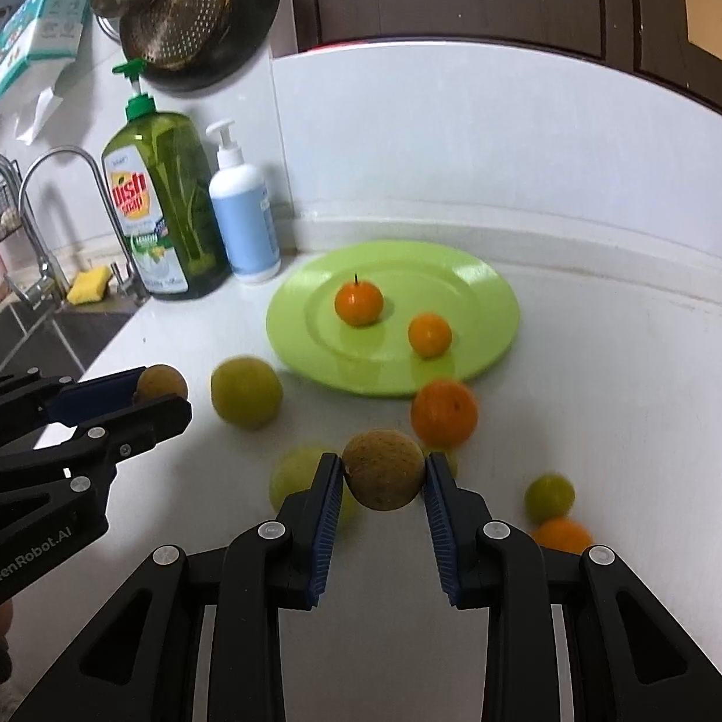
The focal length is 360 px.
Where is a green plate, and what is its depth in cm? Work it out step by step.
Pixel: (488, 291)
Edge pixels: (265, 319), (519, 319)
Span in the image = 519 − 265 = 254 px
Real span ≈ 21.6 cm
Depth = focal length × real span ÷ span in the image = 360 × 21.6 ÷ 254 = 30.6 cm
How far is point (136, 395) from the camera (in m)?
0.133
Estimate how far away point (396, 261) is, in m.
0.367
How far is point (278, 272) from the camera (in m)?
0.398
